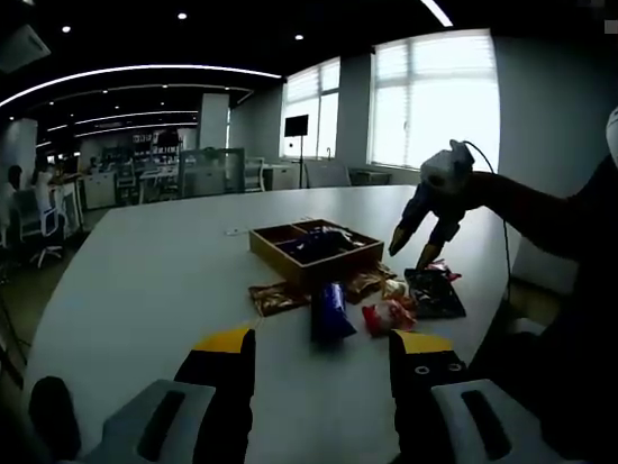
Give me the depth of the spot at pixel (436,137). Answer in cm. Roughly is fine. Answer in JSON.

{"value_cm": 221}

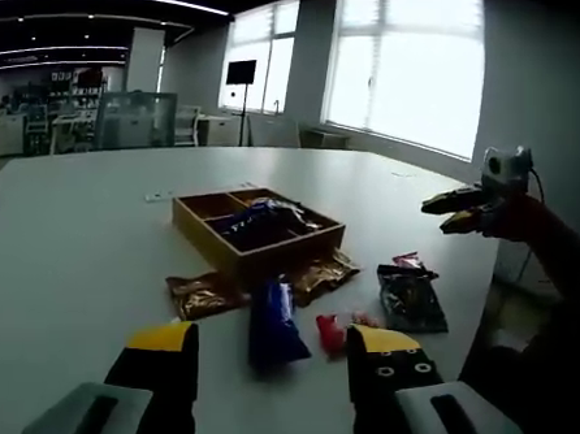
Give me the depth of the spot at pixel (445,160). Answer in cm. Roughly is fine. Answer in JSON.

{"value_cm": 210}

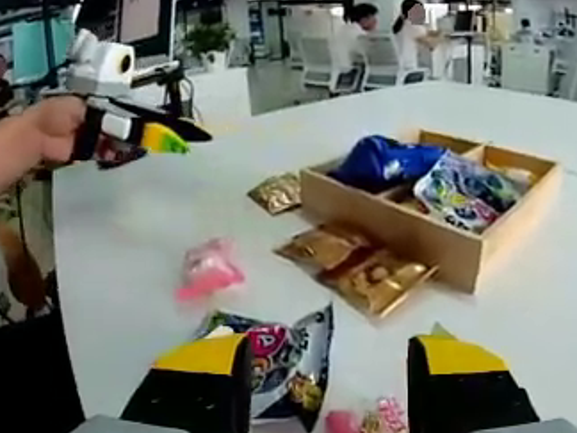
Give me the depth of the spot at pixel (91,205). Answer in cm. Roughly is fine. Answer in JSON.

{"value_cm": 45}

